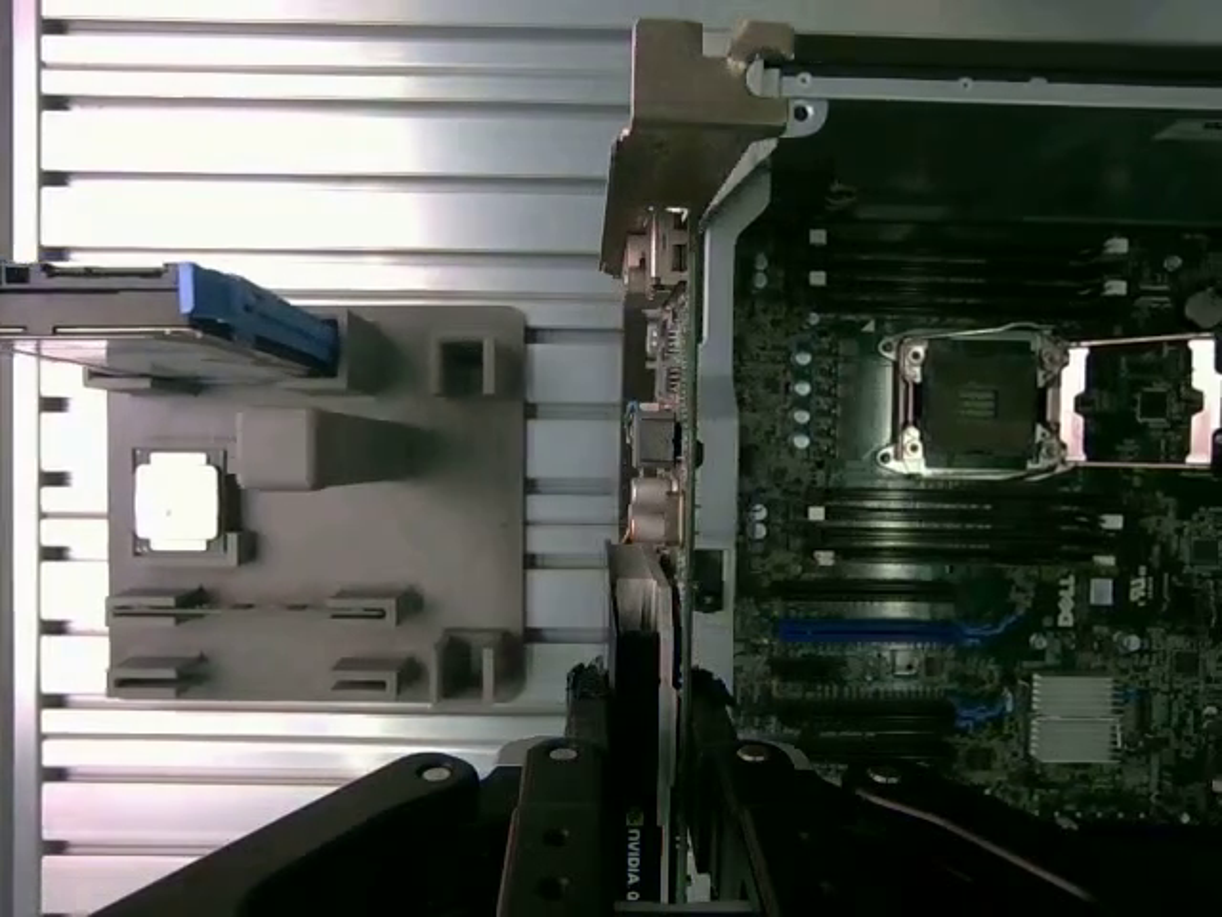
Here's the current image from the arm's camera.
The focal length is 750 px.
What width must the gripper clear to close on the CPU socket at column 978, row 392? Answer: 81 millimeters
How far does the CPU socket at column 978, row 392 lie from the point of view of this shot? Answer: 380 millimeters
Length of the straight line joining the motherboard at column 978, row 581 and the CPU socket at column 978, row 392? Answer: 96 millimeters
